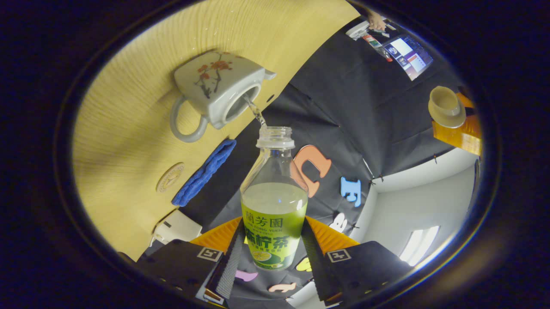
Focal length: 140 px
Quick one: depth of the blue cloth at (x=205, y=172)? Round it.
44 cm
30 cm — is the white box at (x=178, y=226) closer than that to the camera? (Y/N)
N
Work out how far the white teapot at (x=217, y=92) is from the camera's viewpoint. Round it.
7 cm
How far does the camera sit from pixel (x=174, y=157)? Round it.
22 cm
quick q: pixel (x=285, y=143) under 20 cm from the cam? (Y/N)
Y
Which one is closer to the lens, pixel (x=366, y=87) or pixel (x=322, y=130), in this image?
Pixel (x=366, y=87)
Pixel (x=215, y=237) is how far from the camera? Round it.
9 cm
